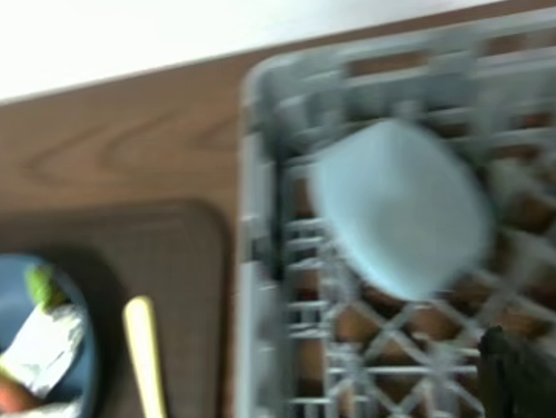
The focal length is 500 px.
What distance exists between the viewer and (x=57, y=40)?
49.2cm

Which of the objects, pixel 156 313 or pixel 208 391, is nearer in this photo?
pixel 208 391

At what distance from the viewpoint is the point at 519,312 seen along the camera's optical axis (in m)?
0.356

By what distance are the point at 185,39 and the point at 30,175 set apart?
220 millimetres

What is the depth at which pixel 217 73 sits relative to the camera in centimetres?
51.7

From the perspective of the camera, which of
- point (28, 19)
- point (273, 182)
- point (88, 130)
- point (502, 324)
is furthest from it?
point (88, 130)

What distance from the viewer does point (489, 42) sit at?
14.37 inches

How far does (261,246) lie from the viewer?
0.332m

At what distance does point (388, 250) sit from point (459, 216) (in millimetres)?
47

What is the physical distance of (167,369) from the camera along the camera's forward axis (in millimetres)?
387

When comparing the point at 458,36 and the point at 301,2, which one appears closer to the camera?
the point at 458,36

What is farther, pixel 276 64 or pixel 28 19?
pixel 28 19

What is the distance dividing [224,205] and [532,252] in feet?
0.785

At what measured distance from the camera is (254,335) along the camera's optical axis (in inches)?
11.54

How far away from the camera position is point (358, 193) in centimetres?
30.3

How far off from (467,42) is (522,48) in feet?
0.143

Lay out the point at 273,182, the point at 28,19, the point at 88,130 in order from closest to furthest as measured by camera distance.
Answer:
the point at 273,182 < the point at 28,19 < the point at 88,130

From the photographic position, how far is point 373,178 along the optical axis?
0.301 m

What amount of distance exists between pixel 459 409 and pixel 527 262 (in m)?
0.109

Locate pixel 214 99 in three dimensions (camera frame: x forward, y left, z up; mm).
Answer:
(503, 65, 112)

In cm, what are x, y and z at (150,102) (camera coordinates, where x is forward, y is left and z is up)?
(52.0, 13.7, 11.4)

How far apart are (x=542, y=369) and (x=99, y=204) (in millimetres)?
447

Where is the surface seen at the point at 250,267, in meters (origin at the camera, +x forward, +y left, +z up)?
(0.308, 0.018, -0.036)
